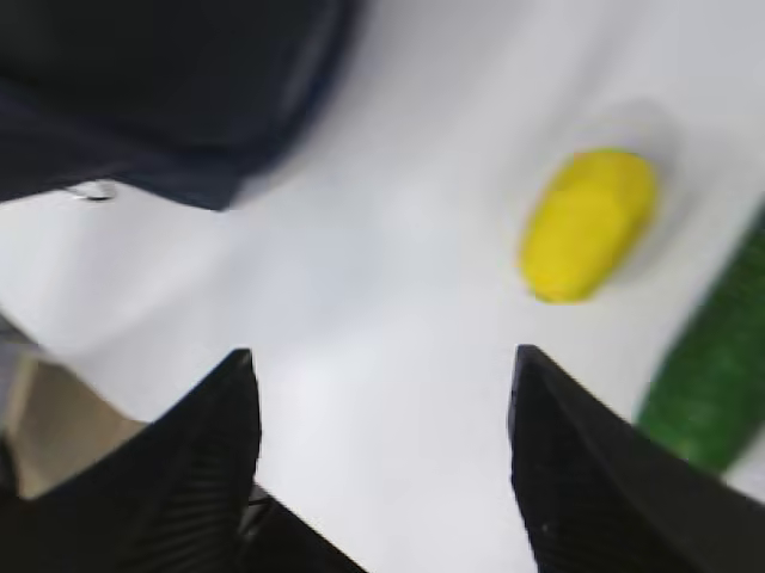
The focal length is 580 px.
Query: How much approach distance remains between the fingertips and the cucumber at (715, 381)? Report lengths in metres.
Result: About 0.074 metres
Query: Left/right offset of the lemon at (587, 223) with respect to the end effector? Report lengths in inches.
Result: 3.3 inches to the right
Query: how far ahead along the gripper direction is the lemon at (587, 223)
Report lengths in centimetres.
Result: About 11.5 centimetres
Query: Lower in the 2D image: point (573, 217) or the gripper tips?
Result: The gripper tips
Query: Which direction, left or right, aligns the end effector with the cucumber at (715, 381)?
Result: Right
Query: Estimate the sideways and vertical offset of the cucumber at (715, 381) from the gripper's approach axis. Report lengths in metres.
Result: 0.122 metres to the right, 0.053 metres down
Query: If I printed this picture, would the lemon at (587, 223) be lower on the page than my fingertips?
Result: No
